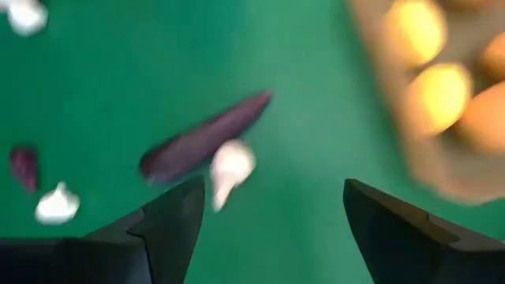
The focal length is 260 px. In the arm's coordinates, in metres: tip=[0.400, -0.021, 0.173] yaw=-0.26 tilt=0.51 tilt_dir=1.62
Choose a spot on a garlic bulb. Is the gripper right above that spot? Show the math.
Garlic bulb: pixel (233, 162)
Spot straight below the gripper: (289, 179)
Gap right in the picture ≈ -0.053 m
Gap up in the picture ≈ 0.016 m
Picture right, in the arm's axes = (cos(yaw), sin(yaw)) = (cos(-0.26), sin(-0.26)) = (0.966, -0.257)
Picture up, in the arm's axes = (-sin(yaw), cos(yaw)) = (0.257, 0.966)
Move = gap right * picture right + gap up * picture up = -0.053 * (0.966, -0.257) + 0.016 * (0.257, 0.966) = (-0.047, 0.029) m
Target = tip + move = (0.400, -0.021) + (-0.047, 0.029) = (0.353, 0.008) m
Length of the move = sqrt((-0.047)^2 + 0.029^2) = 0.055 m
Lined up (within 0.02 m)? 0.055 >= 0.02, so no
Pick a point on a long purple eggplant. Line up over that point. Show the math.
Long purple eggplant: pixel (172, 158)
Spot straight below the gripper: (289, 179)
Gap right in the picture ≈ -0.114 m
Gap up in the picture ≈ 0.019 m
Picture right, in the arm's axes = (cos(yaw), sin(yaw)) = (cos(-0.26), sin(-0.26)) = (0.966, -0.257)
Picture up, in the arm's axes = (-sin(yaw), cos(yaw)) = (0.257, 0.966)
Move = gap right * picture right + gap up * picture up = -0.114 * (0.966, -0.257) + 0.019 * (0.257, 0.966) = (-0.105, 0.048) m
Target = tip + move = (0.400, -0.021) + (-0.105, 0.048) = (0.295, 0.027) m
Length of the move = sqrt((-0.105)^2 + 0.048^2) = 0.115 m
Lined up before the move (within 0.02 m)? 0.115 >= 0.02, so no
